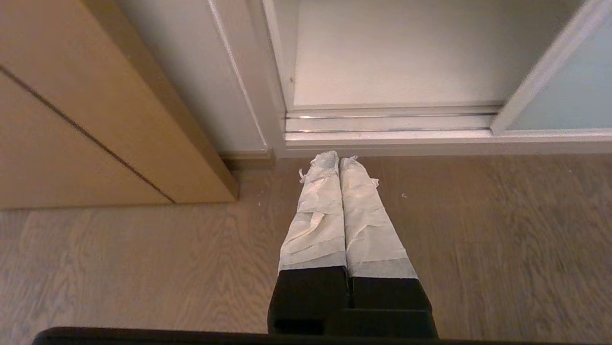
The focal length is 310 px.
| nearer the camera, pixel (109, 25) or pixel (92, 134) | pixel (109, 25) |
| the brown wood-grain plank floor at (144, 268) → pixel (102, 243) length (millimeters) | 139 |
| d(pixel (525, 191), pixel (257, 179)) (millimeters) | 666 |
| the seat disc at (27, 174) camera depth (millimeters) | can't see any seat disc |
